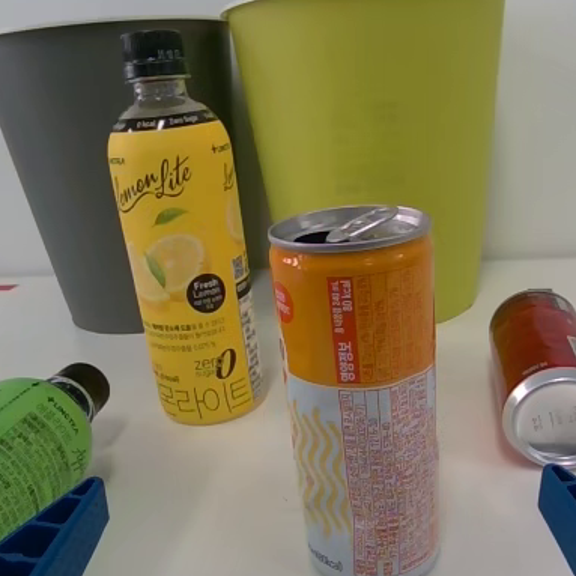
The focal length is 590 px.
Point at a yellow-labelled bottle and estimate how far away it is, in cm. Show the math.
Position in the image: (181, 236)
Endpoints: (150, 32), (212, 424)
Size in the image = √((212 − 150)² + (424 − 32)²) = 397 px
True size ≈ 20.5 cm
Depth = focal length × true size ÷ size in the image = 590 × 20.5 ÷ 397 = 30.5 cm
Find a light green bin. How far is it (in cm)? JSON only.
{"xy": [370, 127], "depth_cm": 37.3}
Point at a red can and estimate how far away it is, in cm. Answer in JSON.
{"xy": [555, 373], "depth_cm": 25.4}
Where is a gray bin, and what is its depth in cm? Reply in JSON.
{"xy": [56, 166], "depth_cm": 41.8}
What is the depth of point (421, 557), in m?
0.214
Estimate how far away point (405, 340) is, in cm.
17.8
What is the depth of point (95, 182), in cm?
42.1
